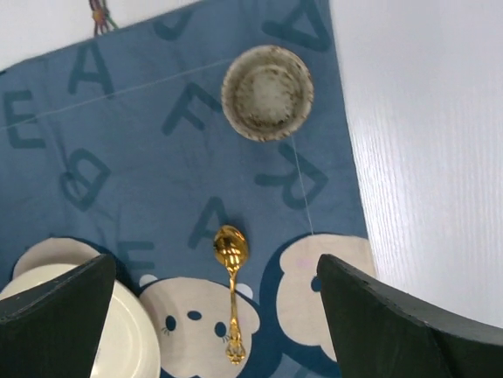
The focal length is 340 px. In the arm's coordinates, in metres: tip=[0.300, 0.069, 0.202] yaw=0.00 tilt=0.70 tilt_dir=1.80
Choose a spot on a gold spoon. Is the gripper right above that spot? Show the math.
Gold spoon: at (230, 242)
Spot straight below the gripper: (253, 197)
Error right in the picture ≈ -0.020 m
Error up in the picture ≈ -0.042 m
Picture right, in the arm's axes = (cos(yaw), sin(yaw)) = (cos(0.00), sin(0.00)) = (1.000, 0.000)
Picture up, in the arm's axes = (-sin(yaw), cos(yaw)) = (0.000, 1.000)
Move = error right × picture right + error up × picture up = -0.020 × (1.000, 0.000) + (-0.042) × (0.000, 1.000) = (-0.020, -0.042) m
Target = tip + move = (0.300, 0.069) + (-0.020, -0.042) = (0.280, 0.027) m
Length of the move = √((-0.020)² + (-0.042)²) = 0.047 m
Lined up (within 0.02 m)? 0.047 ≥ 0.02, so no
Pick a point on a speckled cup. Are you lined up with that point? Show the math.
Speckled cup: at (267, 87)
Spot straight below the gripper: (253, 197)
Error right in the picture ≈ 0.010 m
Error up in the picture ≈ 0.098 m
Picture right, in the arm's axes = (cos(yaw), sin(yaw)) = (cos(0.00), sin(0.00)) = (1.000, 0.000)
Picture up, in the arm's axes = (-sin(yaw), cos(yaw)) = (0.000, 1.000)
Move = error right × picture right + error up × picture up = 0.010 × (1.000, 0.000) + 0.098 × (0.000, 1.000) = (0.010, 0.098) m
Target = tip + move = (0.300, 0.069) + (0.010, 0.098) = (0.310, 0.167) m
Length of the move = √(0.010² + 0.098²) = 0.099 m
Lined up (within 0.02 m)? 0.099 ≥ 0.02, so no
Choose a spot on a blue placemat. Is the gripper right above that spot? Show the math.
Blue placemat: at (99, 143)
Spot straight below the gripper: (253, 197)
Error right in the picture ≈ -0.156 m
Error up in the picture ≈ 0.049 m
Picture right, in the arm's axes = (cos(yaw), sin(yaw)) = (cos(0.00), sin(0.00)) = (1.000, 0.000)
Picture up, in the arm's axes = (-sin(yaw), cos(yaw)) = (0.000, 1.000)
Move = error right × picture right + error up × picture up = -0.156 × (1.000, 0.000) + 0.049 × (0.000, 1.000) = (-0.156, 0.049) m
Target = tip + move = (0.300, 0.069) + (-0.156, 0.049) = (0.144, 0.118) m
Length of the move = √((-0.156)² + 0.049²) = 0.164 m
Lined up (within 0.02 m)? 0.164 ≥ 0.02, so no
